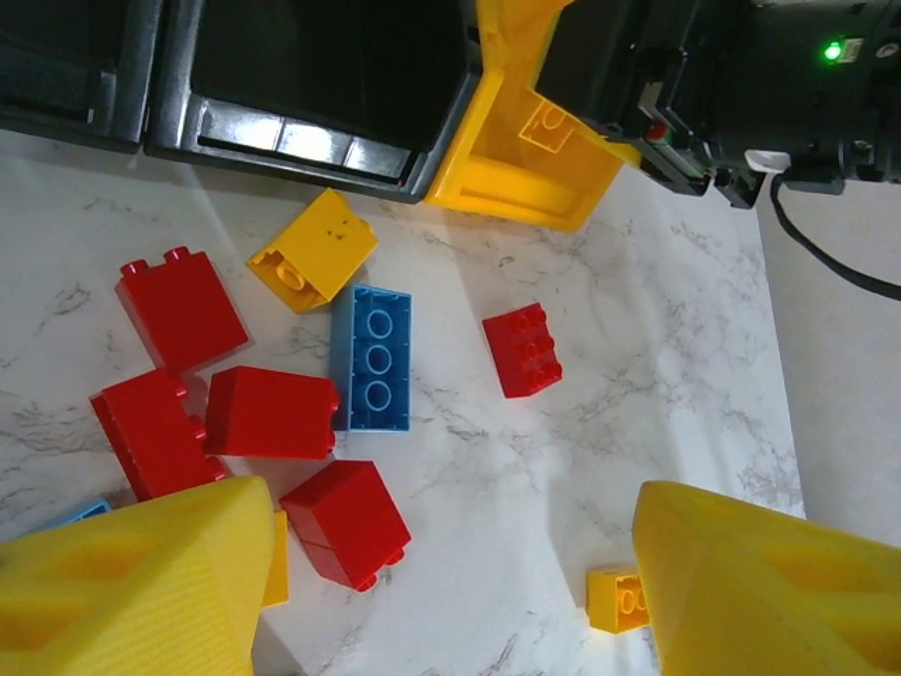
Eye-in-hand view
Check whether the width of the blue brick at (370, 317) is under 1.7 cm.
no

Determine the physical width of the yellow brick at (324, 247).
Roughly 3.1 cm.

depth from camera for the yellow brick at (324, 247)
Its depth is about 22.4 cm.

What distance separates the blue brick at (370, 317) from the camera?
25.1 cm or so.

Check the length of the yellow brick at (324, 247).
around 4.8 cm

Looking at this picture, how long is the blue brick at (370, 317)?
around 6.3 cm

